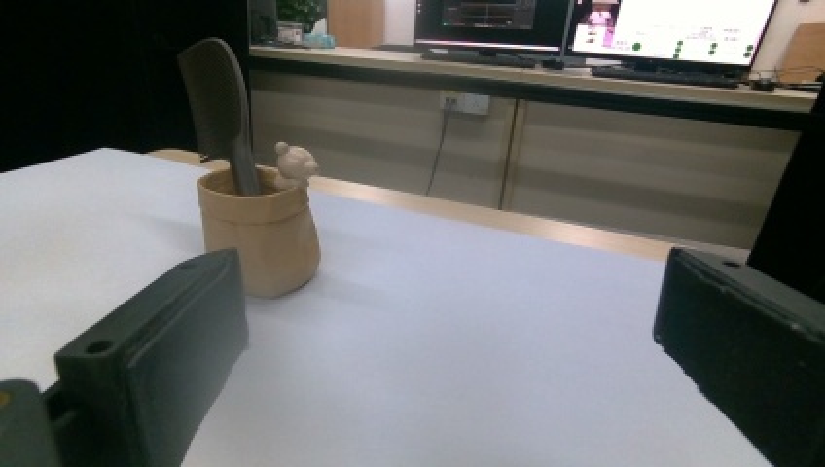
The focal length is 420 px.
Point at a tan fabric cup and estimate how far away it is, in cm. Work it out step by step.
Pixel: (261, 224)
Opposite edges: (204, 239), (314, 224)
Apparent size = sqrt((314 - 204)^2 + (239 - 224)^2) = 111 px
Physical size: about 7.8 cm
Depth = focal length * physical size / apparent size = 420 * 7.8 / 111 = 29.5 cm
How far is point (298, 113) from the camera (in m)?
1.72
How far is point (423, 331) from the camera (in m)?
0.29
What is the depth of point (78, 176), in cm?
50.9
